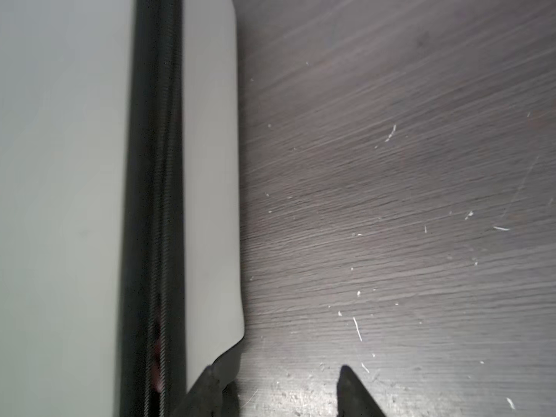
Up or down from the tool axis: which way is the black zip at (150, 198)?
Up
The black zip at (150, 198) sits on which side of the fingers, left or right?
Left
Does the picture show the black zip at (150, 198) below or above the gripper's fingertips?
Above
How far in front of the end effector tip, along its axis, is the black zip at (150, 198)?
6.1 centimeters
